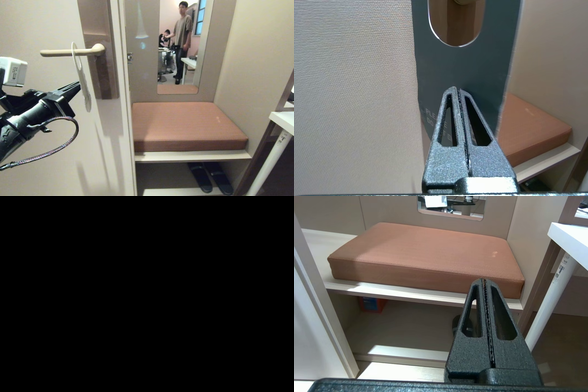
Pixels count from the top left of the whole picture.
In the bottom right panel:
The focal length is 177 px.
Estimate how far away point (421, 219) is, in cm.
89.9
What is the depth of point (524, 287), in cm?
61.9
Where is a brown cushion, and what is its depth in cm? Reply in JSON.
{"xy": [432, 255], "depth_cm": 66.5}
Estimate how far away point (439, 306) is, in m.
1.056
